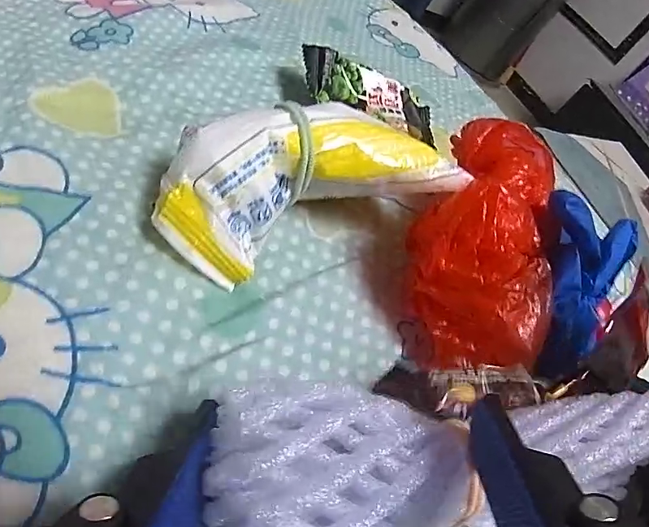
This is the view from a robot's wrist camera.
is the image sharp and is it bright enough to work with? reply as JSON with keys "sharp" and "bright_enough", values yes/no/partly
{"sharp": "partly", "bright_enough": "yes"}
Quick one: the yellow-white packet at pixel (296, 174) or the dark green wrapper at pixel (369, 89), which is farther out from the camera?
the dark green wrapper
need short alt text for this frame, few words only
Gripper view of packets and bags on cartoon-print fabric
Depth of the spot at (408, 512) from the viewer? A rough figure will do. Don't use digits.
ten centimetres
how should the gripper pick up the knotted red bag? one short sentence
Pinch it gently by the gathered top so the thin plastic doesn't tear.
